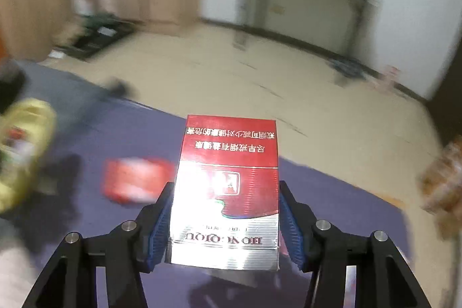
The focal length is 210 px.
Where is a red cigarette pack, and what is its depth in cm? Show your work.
Pixel: (225, 203)
Edges: (174, 189), (278, 196)
Apparent size = √((278 - 174)² + (196 - 189)²) = 104 px
Actual size ≈ 5.3 cm
Distance = focal length × actual size / apparent size = 210 × 5.3 / 104 = 10.7 cm
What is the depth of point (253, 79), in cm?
141.8
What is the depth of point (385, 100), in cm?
135.3
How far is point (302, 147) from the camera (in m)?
1.032
